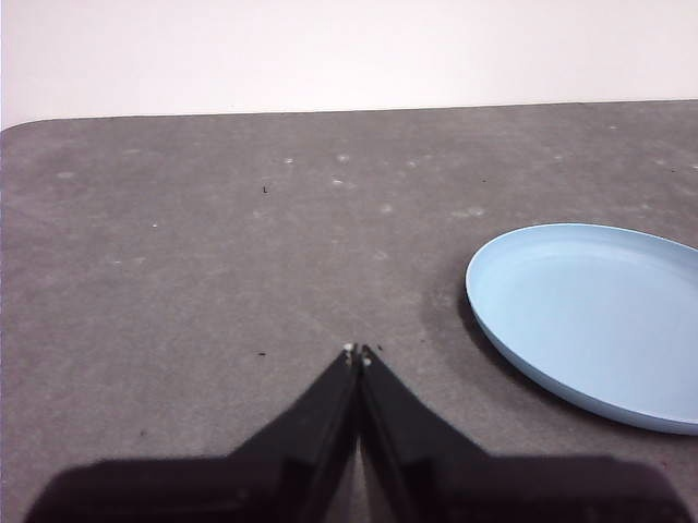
Please tell me the depth of the spot at pixel [176, 76] as seen from the camera. In metres, please. It's roughly 0.706 meters from the lens.
Tell me the distance from the camera to the spot at pixel [38, 435]. In metres, please. 0.252 meters or so.
Say the depth of the spot at pixel [370, 243]. In metres, please. I'd estimate 0.424 meters.
Which is further into the scene, the spot at pixel [638, 24] or the spot at pixel [642, 167]? It would be the spot at pixel [638, 24].
Tell me how far it is between the spot at pixel [120, 308] and the spot at pixel [252, 317]. In metres, please. ~0.091 meters
